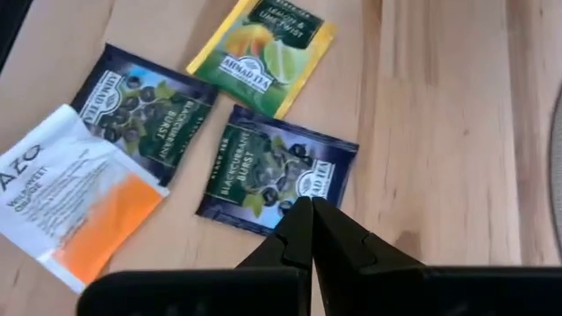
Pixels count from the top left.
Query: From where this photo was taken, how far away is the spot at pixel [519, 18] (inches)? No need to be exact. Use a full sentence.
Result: Measured from the camera, the spot at pixel [519, 18] is 8 in away.
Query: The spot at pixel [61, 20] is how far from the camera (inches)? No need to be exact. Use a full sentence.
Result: The spot at pixel [61, 20] appears at a camera distance of 7 in.
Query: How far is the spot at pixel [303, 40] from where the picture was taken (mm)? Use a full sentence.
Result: The distance from the camera to the spot at pixel [303, 40] is 185 mm.
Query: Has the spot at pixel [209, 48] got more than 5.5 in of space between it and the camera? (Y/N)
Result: Y
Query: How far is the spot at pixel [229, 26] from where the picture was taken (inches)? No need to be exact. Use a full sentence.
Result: The spot at pixel [229, 26] sits 7 in from the camera.
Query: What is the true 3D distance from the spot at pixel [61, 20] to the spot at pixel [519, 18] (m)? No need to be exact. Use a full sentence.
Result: The vector from the spot at pixel [61, 20] to the spot at pixel [519, 18] has a length of 0.31 m.
